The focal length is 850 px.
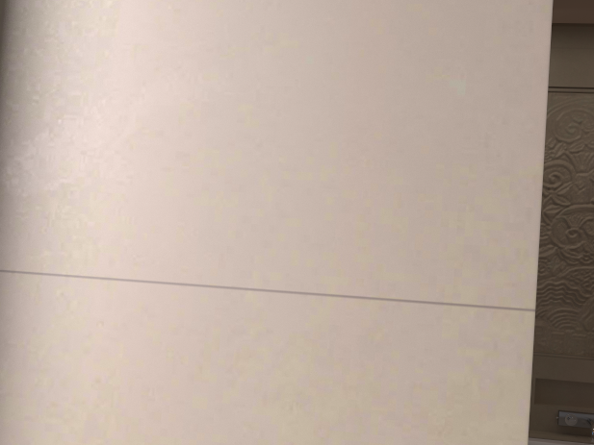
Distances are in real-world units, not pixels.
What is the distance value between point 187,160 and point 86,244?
104mm

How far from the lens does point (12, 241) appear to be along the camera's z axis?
68cm

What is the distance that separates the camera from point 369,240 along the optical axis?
621 mm

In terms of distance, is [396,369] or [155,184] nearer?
[396,369]

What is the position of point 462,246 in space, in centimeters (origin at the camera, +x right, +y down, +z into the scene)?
(12, 2, 61)

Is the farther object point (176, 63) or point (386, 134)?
point (176, 63)

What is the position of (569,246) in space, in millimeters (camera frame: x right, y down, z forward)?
(1333, 118, 4137)

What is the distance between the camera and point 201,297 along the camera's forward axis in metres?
0.64

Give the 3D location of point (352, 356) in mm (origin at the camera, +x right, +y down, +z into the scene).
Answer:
(40, 97, 616)

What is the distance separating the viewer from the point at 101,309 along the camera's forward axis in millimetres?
661

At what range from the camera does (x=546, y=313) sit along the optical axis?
4129 millimetres

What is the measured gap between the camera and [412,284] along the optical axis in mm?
612

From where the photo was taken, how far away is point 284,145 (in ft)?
2.10

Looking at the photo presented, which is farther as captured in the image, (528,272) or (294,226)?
(294,226)

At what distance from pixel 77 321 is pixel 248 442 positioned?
6.4 inches

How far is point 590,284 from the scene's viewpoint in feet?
13.4

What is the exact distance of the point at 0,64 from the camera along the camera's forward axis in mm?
697

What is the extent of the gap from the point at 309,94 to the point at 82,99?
18cm

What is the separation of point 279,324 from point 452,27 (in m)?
0.25

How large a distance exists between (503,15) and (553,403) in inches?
149

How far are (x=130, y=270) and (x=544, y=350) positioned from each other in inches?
148
